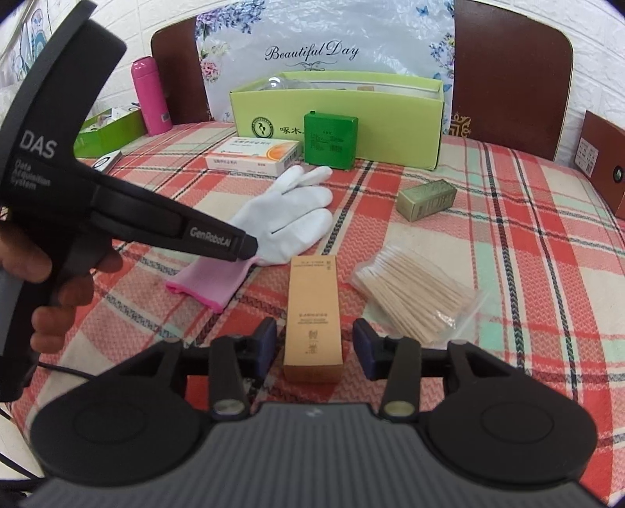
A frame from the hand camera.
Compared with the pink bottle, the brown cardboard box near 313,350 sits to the right in the photo.
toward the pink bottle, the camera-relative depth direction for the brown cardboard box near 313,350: farther
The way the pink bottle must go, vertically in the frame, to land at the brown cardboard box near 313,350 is down.
